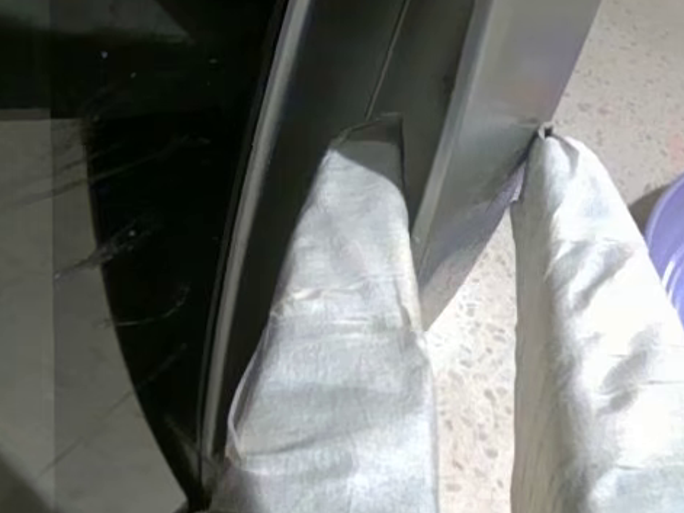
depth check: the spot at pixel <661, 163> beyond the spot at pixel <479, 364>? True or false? True.
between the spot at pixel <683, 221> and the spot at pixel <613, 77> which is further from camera spot at pixel <613, 77>
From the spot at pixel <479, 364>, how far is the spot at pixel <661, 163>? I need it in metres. 0.146
